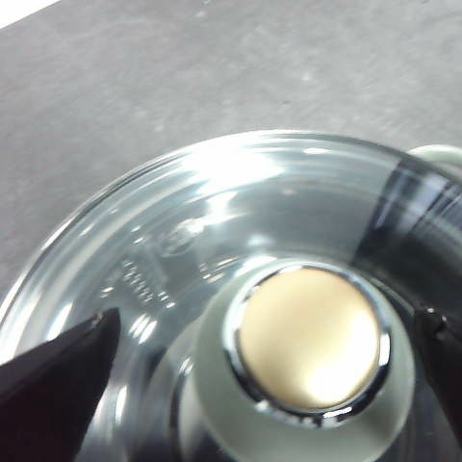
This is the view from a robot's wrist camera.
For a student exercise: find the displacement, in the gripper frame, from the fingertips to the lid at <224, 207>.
0.9 inches left / 0.2 inches up / 4.0 inches forward
